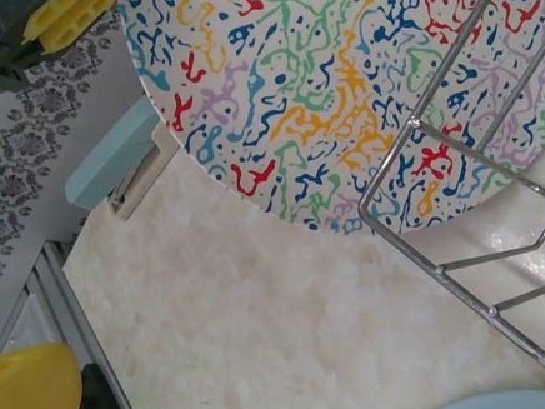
What's the distance from my viewpoint to the floral plate at (341, 39)? (in centimeters) Answer in JSON.
Answer: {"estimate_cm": 24.6}
Is the spot at pixel (269, 333) nearer the camera than the dish rack at (516, 189), or is it the reverse? Answer in JSON.
Answer: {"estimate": "dish rack at (516, 189)"}
I want to know how far the spot at pixel (544, 260) is from the camera. (in centimeters) Answer in JSON.
Answer: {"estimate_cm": 25.7}
Which sits closer to the camera, the spot at pixel (155, 342) or the spot at pixel (541, 20), in this frame? Answer in JSON.
Answer: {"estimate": "spot at pixel (541, 20)"}
